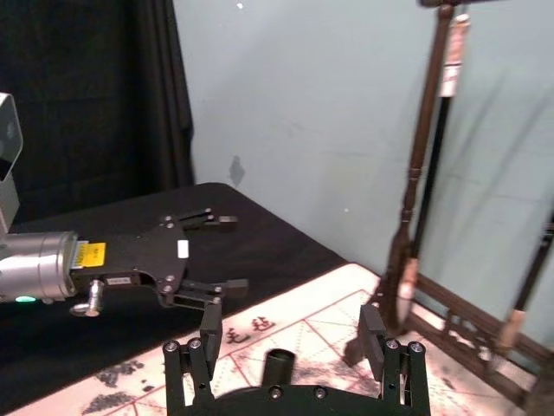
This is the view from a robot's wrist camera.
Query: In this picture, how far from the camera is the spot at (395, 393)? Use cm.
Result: 12.5cm
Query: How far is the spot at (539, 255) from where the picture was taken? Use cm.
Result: 21.1cm
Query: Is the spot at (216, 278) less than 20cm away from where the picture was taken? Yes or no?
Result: no
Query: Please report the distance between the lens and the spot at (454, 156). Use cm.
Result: 35.8cm
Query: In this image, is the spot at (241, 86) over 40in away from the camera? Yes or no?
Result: no
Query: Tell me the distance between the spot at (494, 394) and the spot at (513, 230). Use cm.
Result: 15.5cm
